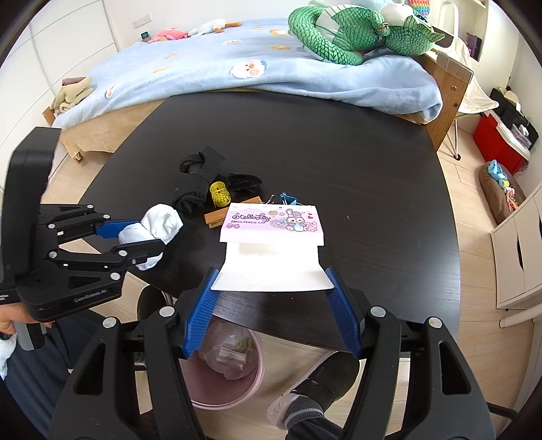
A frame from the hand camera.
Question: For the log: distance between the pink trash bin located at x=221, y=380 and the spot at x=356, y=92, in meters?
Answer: 0.689 metres.

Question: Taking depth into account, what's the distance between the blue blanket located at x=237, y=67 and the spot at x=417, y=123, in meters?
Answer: 0.398 metres.

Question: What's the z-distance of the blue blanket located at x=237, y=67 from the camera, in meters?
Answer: 0.373 metres.

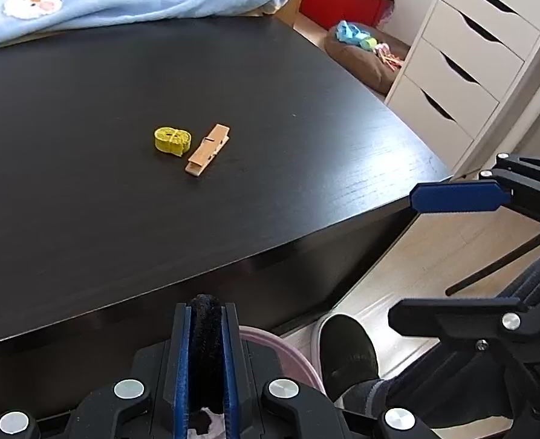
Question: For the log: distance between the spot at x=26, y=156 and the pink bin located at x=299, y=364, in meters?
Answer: 0.354 metres.

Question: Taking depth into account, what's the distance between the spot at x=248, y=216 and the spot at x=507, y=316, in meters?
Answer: 0.205 metres.

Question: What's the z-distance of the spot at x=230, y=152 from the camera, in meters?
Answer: 0.322 metres.

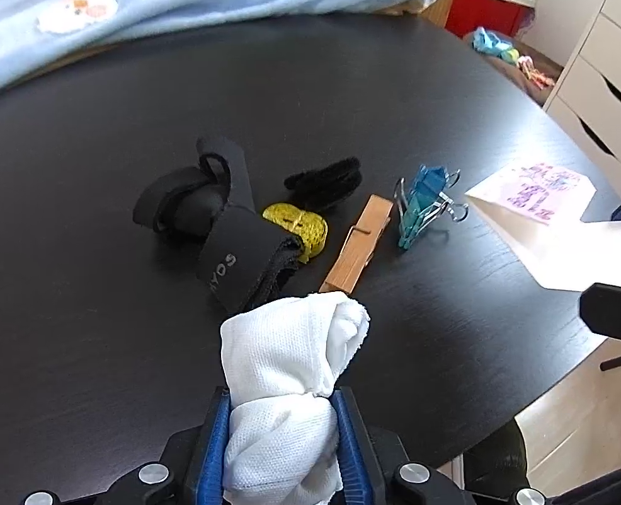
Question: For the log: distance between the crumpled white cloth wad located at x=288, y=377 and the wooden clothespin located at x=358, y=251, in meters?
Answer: 0.081 metres.

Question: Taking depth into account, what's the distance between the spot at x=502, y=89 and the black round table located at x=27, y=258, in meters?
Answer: 0.402 metres.

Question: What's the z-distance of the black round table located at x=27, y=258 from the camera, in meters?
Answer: 0.163 metres.

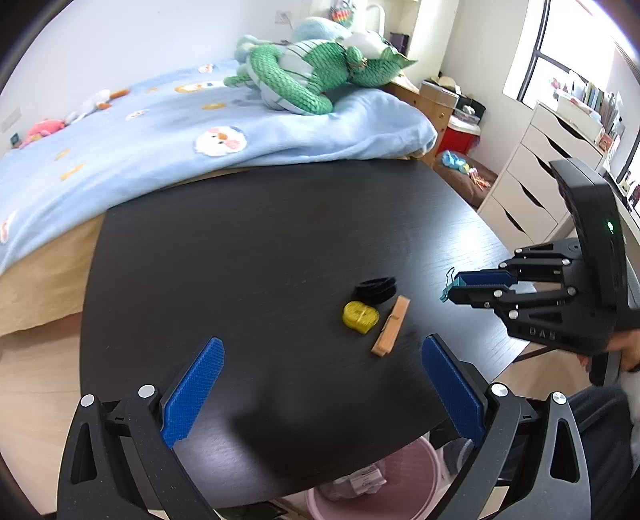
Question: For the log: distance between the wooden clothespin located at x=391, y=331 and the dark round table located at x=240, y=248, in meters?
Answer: 0.173 metres.

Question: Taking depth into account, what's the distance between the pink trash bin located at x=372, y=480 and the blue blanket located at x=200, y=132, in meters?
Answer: 0.729 metres.

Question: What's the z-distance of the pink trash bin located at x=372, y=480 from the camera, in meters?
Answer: 0.362 metres.

